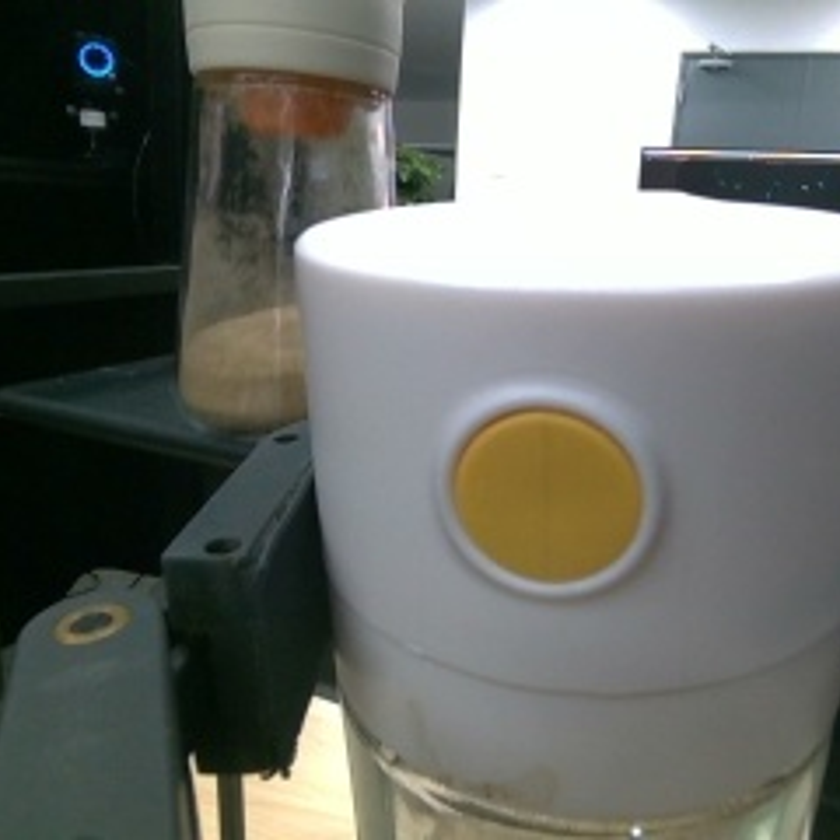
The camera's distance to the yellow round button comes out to 0.06 m.
